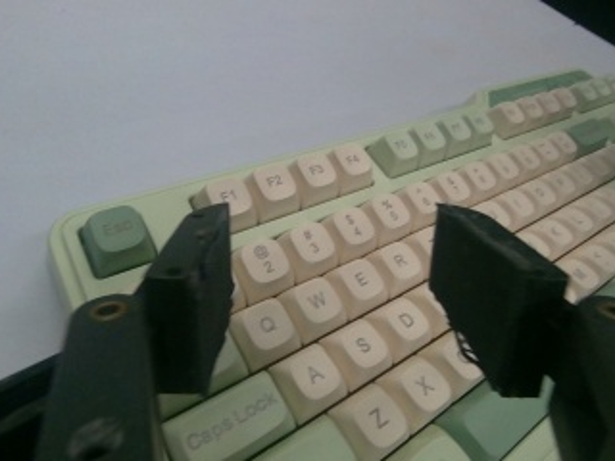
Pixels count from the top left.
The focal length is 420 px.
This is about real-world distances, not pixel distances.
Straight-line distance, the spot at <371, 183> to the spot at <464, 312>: 3.8 in.
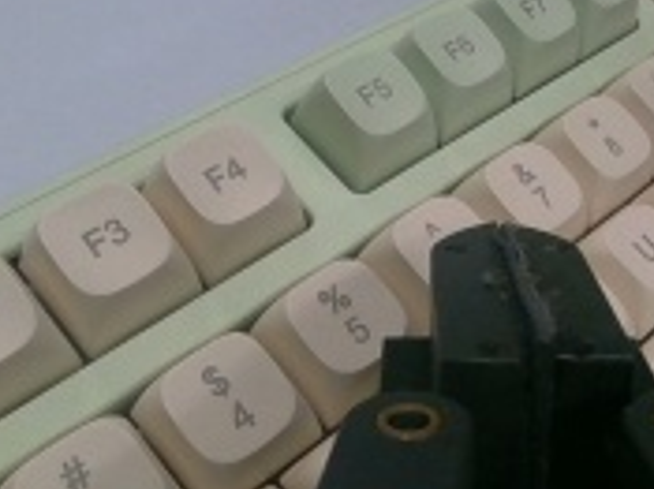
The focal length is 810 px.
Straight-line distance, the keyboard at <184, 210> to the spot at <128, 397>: 1.0 in.
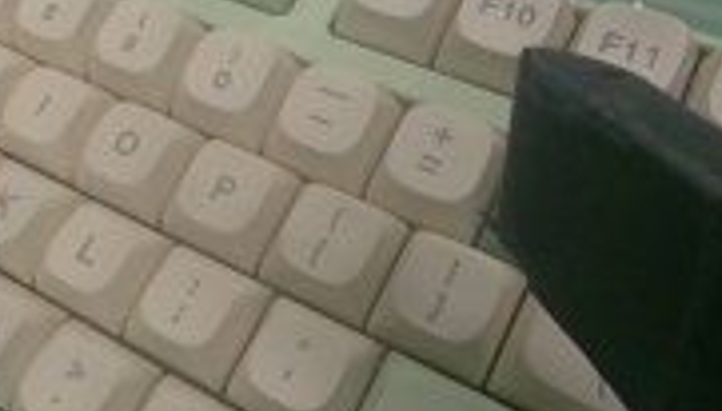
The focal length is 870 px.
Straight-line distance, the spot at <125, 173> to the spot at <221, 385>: 1.5 in.
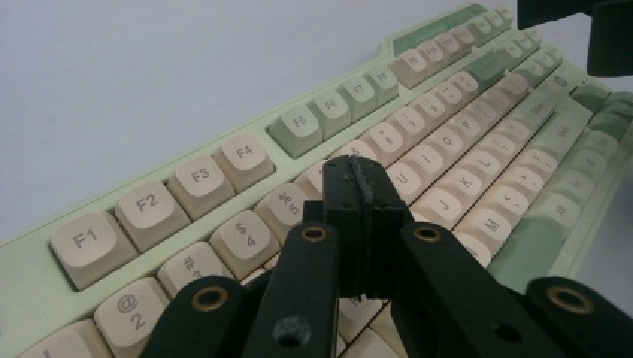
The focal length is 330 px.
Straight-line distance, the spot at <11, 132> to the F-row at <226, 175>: 4.8 in.
